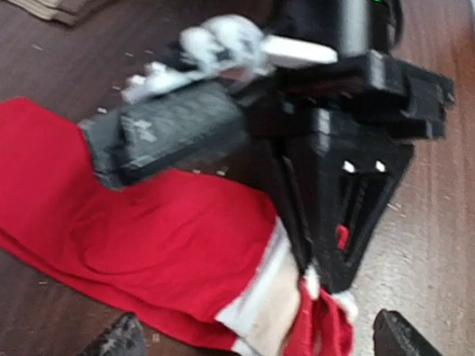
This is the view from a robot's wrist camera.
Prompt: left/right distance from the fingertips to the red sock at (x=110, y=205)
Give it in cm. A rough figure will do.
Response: Left 8 cm

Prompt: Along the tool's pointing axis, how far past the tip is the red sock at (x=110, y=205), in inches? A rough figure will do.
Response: Approximately 4 in

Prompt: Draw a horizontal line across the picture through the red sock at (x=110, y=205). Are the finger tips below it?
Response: Yes

